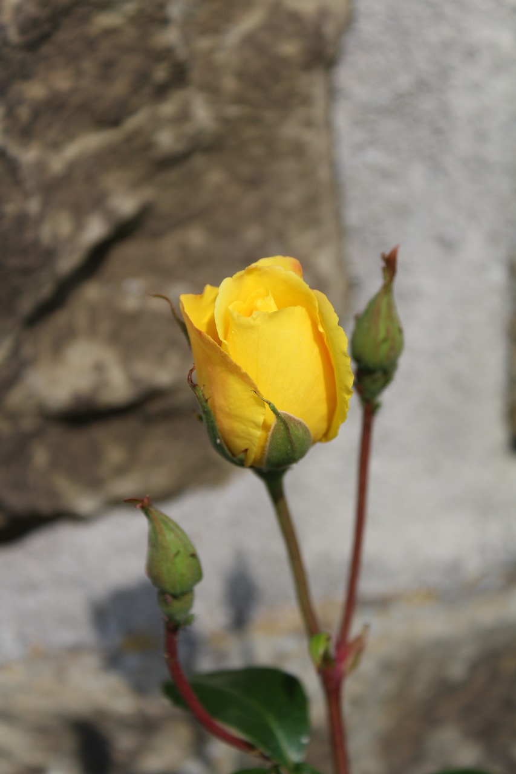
Q1. I'm wondering how far the rose bud @ <268, 364> is from the yellow petal @ <227, 392>.
A1. around 1.1 cm

Q2. The spot at <497, 294> or the green bud @ <377, 337>, which one's closer?
A2. the green bud @ <377, 337>

Q3. How far from the green stem segment @ <291, 549> is the green bud @ <377, 337>?
A3. around 5.9 cm

Q4. Can you tell how far the green stem segment @ <291, 549> is from the camera?
A4. around 26.4 cm

Q5. The rose bud @ <268, 364> or the reddish stem @ <359, 533>, farther from camera?
A5. the reddish stem

Q6. How much more distant than the spot at <377, 346> is the spot at <300, 493>?
A6. around 9.9 cm

